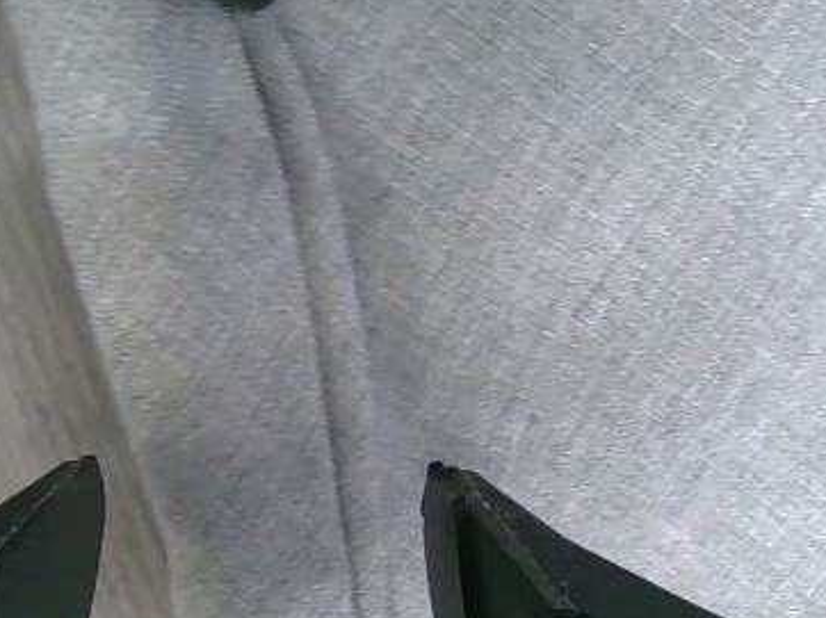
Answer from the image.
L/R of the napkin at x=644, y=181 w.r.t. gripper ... right
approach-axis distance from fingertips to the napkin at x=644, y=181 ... 68 millimeters
